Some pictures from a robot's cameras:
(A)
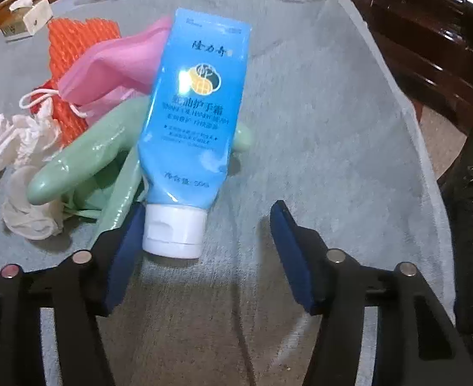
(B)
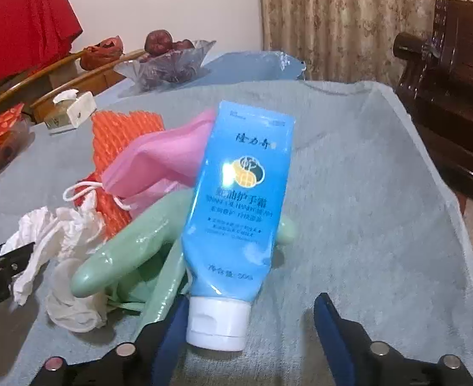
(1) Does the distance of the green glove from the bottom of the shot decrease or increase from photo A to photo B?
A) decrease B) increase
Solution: A
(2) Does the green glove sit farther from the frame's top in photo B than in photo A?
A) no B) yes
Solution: B
